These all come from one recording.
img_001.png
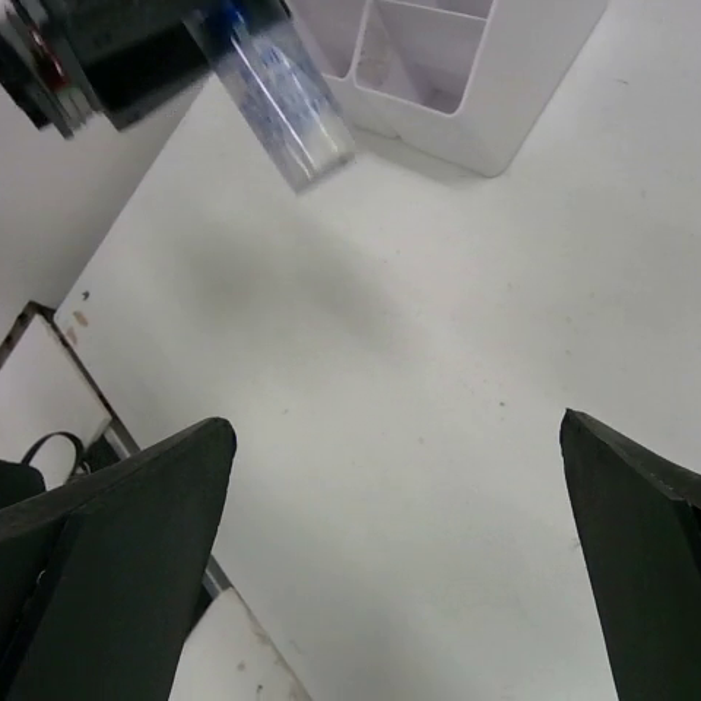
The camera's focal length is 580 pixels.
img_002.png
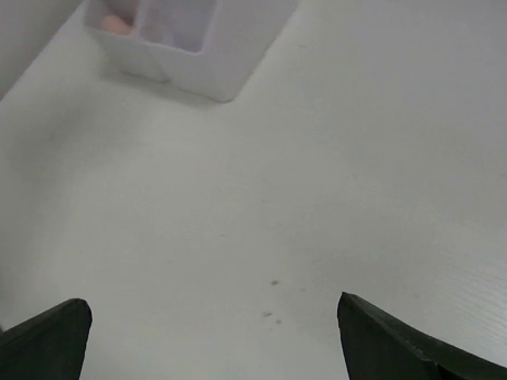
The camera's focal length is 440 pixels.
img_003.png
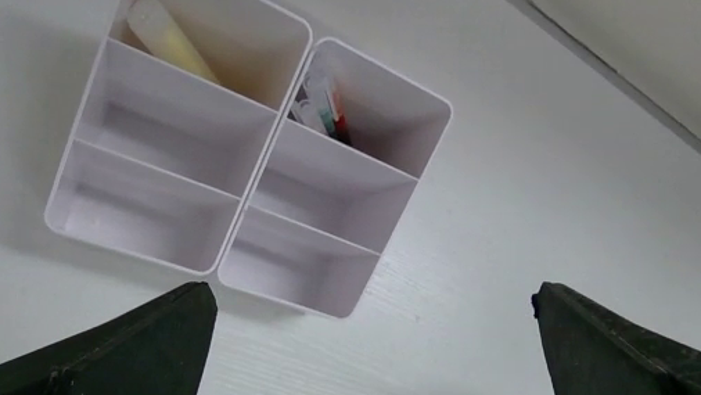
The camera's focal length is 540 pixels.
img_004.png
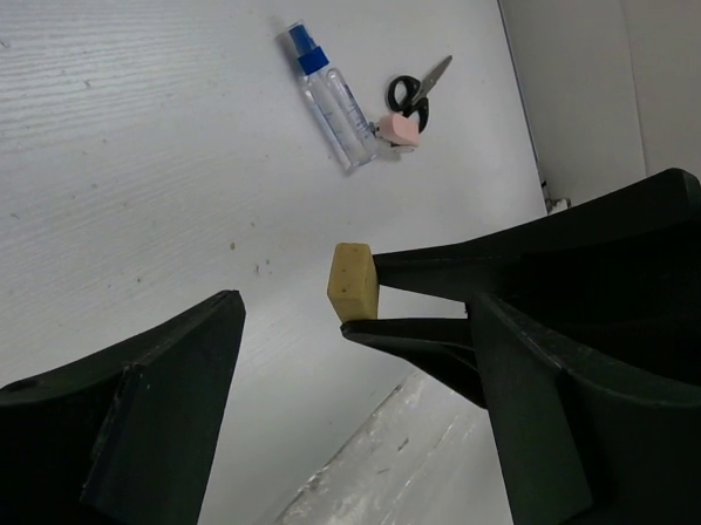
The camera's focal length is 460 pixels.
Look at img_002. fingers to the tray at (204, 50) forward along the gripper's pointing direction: 308 mm.
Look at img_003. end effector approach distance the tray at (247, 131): 189 mm.
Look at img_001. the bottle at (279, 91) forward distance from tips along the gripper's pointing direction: 126 mm.
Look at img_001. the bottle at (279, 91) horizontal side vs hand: Left.
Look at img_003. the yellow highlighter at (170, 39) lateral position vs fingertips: Left: 124 mm.
